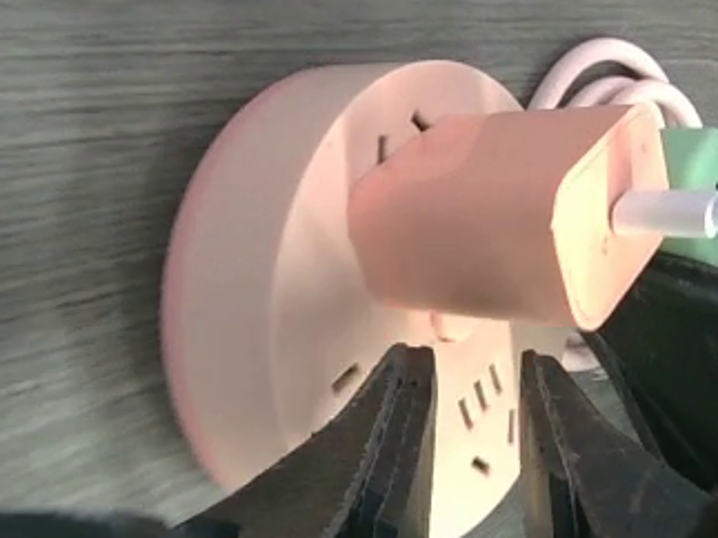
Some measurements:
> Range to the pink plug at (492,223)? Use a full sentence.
The camera sees the pink plug at (492,223) at a depth of 13.5cm.
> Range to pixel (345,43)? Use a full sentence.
The camera sees pixel (345,43) at a depth of 19.3cm.
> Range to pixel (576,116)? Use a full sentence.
The camera sees pixel (576,116) at a depth of 14.5cm.
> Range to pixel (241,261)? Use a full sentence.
The camera sees pixel (241,261) at a depth of 15.3cm.
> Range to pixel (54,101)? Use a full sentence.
The camera sees pixel (54,101) at a depth of 15.2cm.
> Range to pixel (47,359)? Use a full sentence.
The camera sees pixel (47,359) at a depth of 15.9cm.
